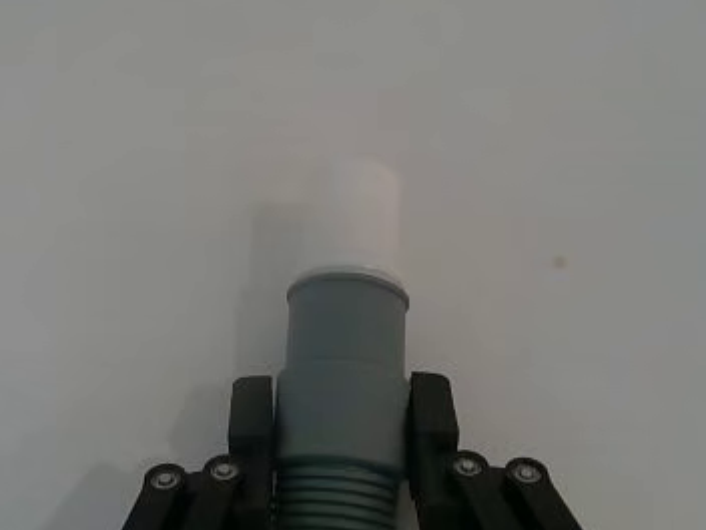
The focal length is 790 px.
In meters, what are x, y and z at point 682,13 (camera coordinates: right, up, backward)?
(0.086, 0.065, -0.214)

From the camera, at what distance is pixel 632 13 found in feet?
0.70

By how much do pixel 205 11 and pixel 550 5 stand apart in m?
0.09

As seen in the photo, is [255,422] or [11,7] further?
[11,7]

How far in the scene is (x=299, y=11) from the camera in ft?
0.73

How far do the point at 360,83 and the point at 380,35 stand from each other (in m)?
0.02

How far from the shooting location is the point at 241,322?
183mm

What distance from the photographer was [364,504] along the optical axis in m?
0.15

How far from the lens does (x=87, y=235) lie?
0.19 m

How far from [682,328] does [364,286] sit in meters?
0.07

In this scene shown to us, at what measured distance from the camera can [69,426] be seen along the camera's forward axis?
16.8 centimetres

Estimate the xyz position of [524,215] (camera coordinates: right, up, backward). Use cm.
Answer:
(3.9, 1.1, -18.4)

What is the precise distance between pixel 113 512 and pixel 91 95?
111mm

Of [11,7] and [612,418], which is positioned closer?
[612,418]

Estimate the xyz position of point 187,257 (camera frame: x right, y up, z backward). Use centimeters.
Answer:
(-4.0, 0.2, -19.0)

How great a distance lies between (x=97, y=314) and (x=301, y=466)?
0.06m

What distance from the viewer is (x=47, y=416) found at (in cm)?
16.8

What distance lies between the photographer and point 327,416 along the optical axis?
15.7 centimetres

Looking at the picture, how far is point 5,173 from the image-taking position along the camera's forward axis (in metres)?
0.20

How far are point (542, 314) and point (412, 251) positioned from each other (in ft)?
0.10
